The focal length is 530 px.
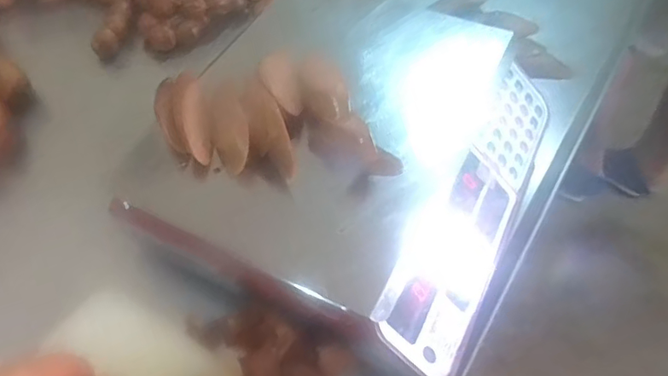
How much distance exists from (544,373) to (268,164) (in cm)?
117.2

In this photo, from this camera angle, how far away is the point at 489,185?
19.83 inches

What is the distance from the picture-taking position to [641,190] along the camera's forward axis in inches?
60.94

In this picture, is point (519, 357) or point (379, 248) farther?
point (519, 357)

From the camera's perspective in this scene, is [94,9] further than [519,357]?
No

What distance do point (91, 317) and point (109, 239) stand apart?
0.10 m

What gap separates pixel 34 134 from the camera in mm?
625

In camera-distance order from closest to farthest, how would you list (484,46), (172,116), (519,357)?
(172,116)
(484,46)
(519,357)

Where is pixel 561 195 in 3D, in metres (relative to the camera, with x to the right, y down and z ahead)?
(0.603, 0.021, 1.460)

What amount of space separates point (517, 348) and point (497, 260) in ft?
3.24

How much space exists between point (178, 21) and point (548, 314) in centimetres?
117.6

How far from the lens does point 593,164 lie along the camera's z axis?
1.42m

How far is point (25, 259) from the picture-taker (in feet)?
1.76

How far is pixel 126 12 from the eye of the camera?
2.385 ft

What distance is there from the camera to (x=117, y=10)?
2.371ft

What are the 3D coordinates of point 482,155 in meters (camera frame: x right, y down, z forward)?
(0.137, -0.030, 0.505)

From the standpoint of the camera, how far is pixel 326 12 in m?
0.57

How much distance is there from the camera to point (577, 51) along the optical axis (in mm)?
722

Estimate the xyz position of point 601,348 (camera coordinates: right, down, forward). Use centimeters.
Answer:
(69.1, 41.8, 142.1)

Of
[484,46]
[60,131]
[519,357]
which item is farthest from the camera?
[519,357]

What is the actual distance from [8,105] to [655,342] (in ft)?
5.24

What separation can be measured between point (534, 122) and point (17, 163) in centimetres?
57.8

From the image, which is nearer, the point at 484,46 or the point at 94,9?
the point at 484,46
